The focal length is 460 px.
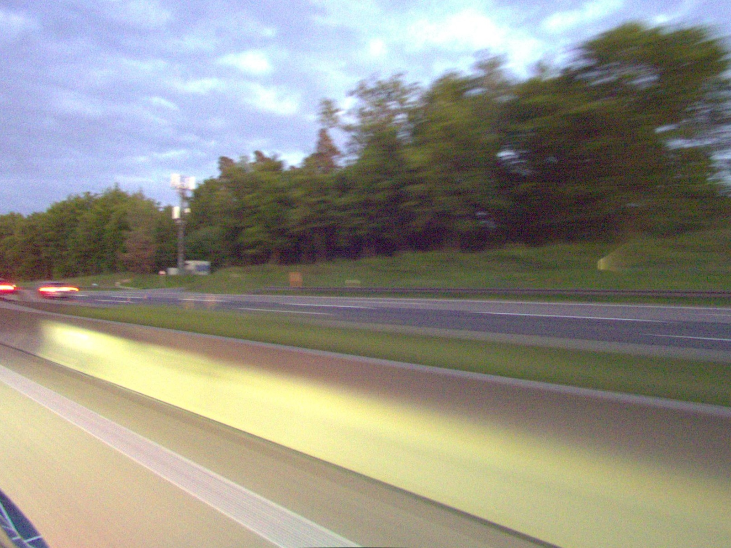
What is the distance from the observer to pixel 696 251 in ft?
88.0

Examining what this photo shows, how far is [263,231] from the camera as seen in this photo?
5122 cm

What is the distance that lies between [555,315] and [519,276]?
14.0m

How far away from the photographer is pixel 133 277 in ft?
248

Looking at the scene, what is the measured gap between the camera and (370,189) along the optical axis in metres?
43.8

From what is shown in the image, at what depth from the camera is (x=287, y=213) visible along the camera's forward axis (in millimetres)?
49697

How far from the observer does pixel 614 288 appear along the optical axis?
83.2 ft

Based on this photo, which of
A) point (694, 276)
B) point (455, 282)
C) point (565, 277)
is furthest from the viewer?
point (455, 282)

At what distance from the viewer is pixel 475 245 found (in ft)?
161

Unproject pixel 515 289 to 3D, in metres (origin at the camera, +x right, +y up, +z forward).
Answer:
(9.42, -0.94, 28.90)

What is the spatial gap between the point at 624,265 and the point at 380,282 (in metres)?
17.8

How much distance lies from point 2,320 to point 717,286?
28.5 metres

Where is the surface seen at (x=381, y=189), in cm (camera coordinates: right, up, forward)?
(139, 732, 4044)

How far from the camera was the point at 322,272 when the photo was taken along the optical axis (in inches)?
1864

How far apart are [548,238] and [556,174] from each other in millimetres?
8715

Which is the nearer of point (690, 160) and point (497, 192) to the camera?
point (690, 160)

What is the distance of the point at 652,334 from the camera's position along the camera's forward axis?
11.3m

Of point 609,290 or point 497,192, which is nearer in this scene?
point 609,290

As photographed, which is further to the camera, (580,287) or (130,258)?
(130,258)

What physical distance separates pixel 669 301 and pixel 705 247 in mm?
6610

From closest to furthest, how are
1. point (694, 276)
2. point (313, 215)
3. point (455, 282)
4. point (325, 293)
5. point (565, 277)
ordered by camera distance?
1. point (694, 276)
2. point (565, 277)
3. point (455, 282)
4. point (325, 293)
5. point (313, 215)

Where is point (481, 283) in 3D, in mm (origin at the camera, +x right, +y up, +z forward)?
(7849, -628, 31062)

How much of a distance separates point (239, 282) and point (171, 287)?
90.4 ft
